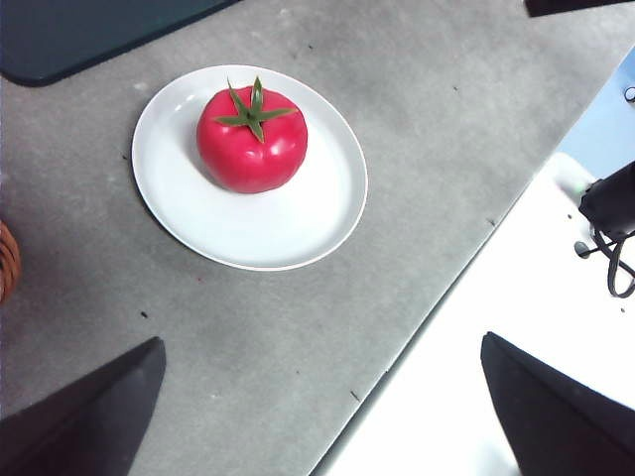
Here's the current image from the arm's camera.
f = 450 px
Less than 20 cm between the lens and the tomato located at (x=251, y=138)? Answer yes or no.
No.

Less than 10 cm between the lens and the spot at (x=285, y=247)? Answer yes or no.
No.

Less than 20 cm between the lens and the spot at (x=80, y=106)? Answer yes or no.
No.

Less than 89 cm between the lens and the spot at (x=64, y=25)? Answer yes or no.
Yes.

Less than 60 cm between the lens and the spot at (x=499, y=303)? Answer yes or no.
Yes.

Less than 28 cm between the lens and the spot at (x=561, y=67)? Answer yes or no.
No.

